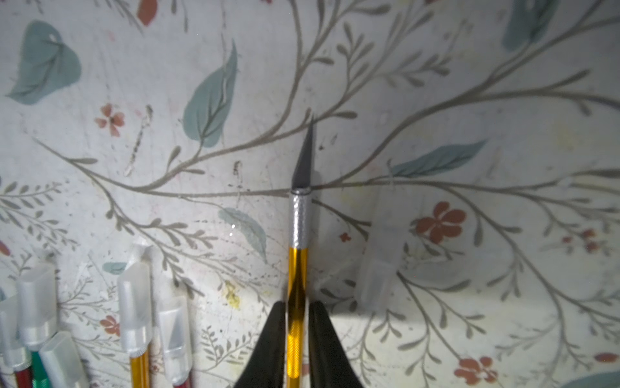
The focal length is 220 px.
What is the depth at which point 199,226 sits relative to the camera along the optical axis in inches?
3.51

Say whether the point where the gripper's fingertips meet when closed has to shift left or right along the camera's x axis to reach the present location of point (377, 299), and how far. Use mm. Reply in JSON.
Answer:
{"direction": "right", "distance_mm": 32}

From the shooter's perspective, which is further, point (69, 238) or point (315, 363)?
point (69, 238)

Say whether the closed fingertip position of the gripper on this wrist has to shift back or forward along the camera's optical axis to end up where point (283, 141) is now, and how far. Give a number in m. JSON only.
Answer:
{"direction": "back", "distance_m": 0.020}

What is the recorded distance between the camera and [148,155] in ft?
0.268

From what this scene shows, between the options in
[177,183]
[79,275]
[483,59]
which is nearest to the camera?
[483,59]

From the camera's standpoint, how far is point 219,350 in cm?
11.2

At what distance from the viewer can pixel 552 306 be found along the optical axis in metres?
0.085

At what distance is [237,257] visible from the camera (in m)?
0.092

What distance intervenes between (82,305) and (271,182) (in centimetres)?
12.1

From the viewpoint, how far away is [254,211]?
0.277 ft

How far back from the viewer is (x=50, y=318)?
11.1 cm

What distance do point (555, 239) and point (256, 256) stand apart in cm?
11.0

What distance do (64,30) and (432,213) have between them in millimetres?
137

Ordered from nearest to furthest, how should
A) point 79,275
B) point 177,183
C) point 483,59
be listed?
1. point 483,59
2. point 177,183
3. point 79,275

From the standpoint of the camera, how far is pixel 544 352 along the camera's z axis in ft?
0.304

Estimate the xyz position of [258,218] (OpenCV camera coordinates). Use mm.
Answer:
(-17, 10, 85)

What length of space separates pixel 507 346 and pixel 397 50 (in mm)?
121

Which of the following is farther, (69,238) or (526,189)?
(69,238)

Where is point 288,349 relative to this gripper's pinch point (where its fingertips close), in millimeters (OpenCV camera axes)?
(-6, 15, 1)

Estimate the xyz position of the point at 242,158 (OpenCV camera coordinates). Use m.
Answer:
(-0.021, -0.011, 0.078)

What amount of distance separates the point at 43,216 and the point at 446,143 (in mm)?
165

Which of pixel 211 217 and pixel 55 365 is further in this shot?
pixel 55 365

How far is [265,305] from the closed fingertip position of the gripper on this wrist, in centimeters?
1.7

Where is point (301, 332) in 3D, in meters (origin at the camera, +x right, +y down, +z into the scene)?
(0.001, 0.058, 0.095)

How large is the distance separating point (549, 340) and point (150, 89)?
18.0 centimetres

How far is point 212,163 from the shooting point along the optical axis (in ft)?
0.263
